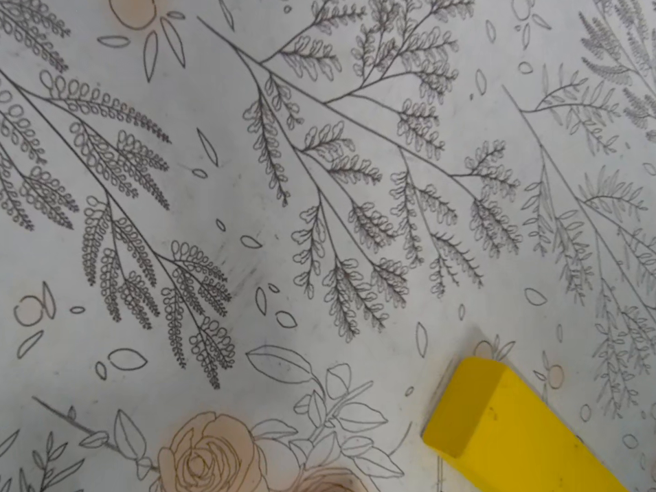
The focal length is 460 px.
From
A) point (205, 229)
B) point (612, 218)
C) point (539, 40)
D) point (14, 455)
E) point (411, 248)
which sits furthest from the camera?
point (612, 218)

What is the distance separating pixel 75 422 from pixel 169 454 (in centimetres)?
2.4

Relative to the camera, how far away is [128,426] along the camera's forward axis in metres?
0.096

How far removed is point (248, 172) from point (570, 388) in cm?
14.1

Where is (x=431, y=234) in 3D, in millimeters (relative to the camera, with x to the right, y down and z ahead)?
(29, -2, 149)

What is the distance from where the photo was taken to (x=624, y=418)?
0.204m

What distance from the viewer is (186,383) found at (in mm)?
104

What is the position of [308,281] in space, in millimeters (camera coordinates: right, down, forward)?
(-6, 9, 125)

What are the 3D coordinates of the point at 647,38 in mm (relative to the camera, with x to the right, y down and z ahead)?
(112, -69, 210)

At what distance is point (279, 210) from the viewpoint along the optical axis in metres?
0.120

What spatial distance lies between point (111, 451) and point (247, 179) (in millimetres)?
68

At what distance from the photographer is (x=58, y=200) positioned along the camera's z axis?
8.9cm

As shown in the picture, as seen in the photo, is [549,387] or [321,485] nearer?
[321,485]

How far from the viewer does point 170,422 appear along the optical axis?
102mm

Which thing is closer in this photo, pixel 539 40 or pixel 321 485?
pixel 321 485

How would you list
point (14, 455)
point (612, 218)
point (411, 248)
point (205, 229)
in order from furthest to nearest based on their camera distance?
point (612, 218)
point (411, 248)
point (205, 229)
point (14, 455)

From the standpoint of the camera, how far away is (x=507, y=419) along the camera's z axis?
0.145 metres

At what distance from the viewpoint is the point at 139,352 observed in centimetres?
9.8

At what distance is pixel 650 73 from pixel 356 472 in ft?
0.584

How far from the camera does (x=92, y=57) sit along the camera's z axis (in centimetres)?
9.4

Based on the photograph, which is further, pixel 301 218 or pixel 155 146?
pixel 301 218

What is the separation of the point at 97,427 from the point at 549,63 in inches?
6.86
